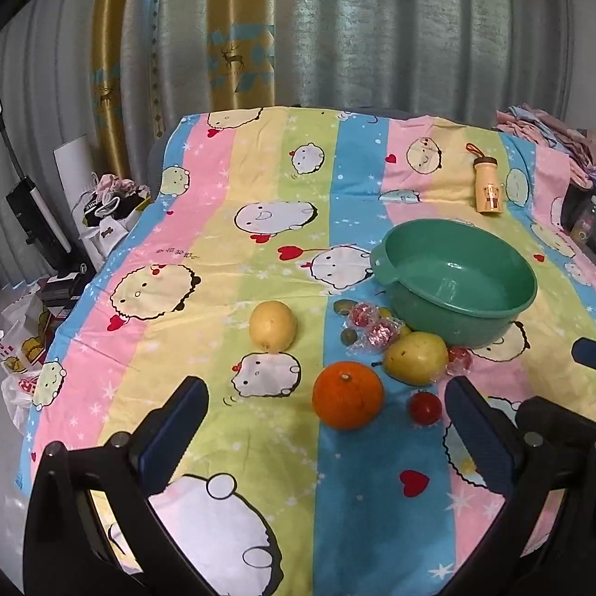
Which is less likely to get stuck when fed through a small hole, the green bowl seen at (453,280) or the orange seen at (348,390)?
The orange

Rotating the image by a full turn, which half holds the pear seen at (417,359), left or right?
Right

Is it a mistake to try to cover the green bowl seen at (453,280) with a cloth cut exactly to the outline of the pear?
Yes

